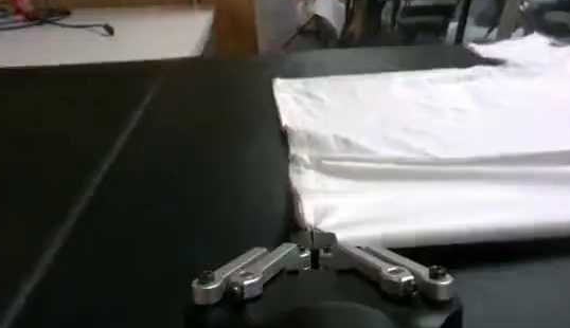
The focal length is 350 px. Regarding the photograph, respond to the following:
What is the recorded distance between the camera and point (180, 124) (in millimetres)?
430

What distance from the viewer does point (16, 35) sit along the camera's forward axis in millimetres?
847

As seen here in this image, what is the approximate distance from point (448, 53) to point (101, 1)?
3.865 ft

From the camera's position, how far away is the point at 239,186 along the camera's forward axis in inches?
12.85

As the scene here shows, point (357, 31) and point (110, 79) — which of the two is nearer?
point (110, 79)

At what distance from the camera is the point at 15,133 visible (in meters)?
0.42

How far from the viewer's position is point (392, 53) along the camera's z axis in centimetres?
61.5

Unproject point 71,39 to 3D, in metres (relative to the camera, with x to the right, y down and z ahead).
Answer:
(-0.490, -0.286, 0.803)

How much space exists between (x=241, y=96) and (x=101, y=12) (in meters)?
0.87

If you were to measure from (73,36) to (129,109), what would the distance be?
1.674ft

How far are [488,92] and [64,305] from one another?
49.3cm

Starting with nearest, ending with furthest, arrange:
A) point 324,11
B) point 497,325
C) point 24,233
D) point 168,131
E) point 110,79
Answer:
point 497,325 < point 24,233 < point 168,131 < point 110,79 < point 324,11

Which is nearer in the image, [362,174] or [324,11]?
[362,174]

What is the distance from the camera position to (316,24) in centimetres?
380.7

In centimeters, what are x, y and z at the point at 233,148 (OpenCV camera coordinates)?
(-5.5, -1.7, 38.1)

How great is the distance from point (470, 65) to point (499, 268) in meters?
0.42

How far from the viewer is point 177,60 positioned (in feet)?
2.05

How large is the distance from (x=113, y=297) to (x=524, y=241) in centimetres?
28.3

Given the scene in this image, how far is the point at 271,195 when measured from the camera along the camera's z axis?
0.31 meters

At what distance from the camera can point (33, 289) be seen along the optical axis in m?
0.24

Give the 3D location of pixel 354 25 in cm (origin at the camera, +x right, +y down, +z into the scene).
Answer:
(34.9, -69.4, 172.2)

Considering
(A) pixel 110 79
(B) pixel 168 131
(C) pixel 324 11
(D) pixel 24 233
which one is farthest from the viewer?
(C) pixel 324 11

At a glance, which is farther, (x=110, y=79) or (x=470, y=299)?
(x=110, y=79)
